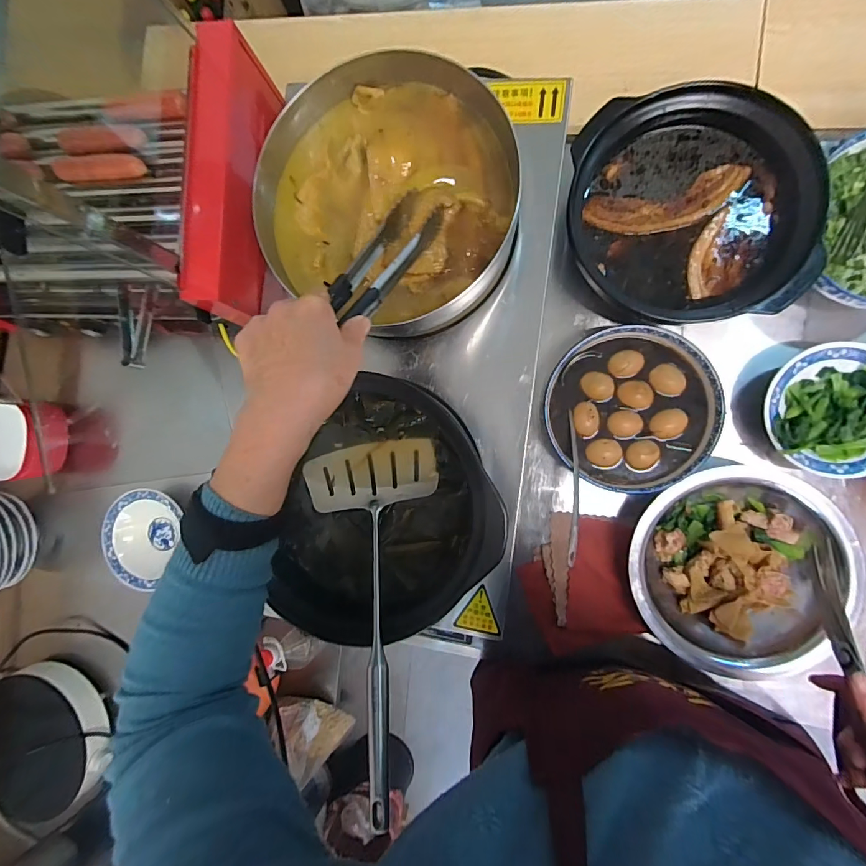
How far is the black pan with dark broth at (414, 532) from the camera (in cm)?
48.8
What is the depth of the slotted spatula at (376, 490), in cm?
44.5
